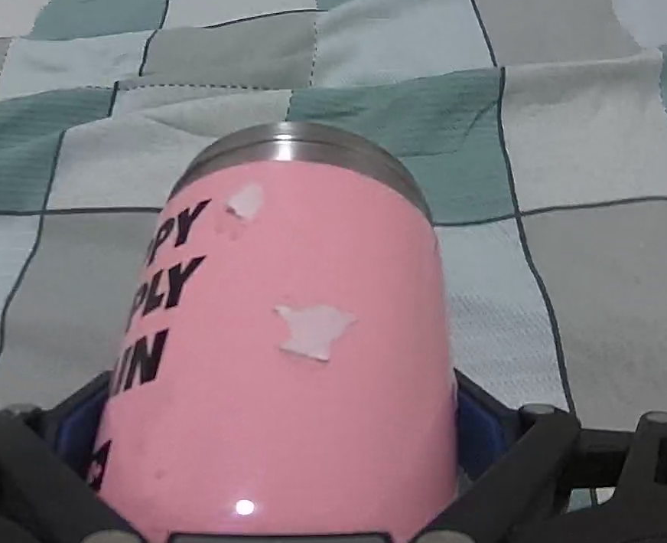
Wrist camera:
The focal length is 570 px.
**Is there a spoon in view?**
No, there isn't.

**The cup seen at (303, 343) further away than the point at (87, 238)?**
no

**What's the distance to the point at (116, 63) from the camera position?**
I'd say 28.7 cm.

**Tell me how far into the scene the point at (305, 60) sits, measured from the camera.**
28.0 cm or so.

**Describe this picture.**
A dark gripper is around a pink tumbler with a metal rim and black lettering, in front of a patchwork-patterned fabric in green, grey and white.

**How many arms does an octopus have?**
Eight arms.

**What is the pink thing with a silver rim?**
It is a cup or tumbler with black lettering on its side.

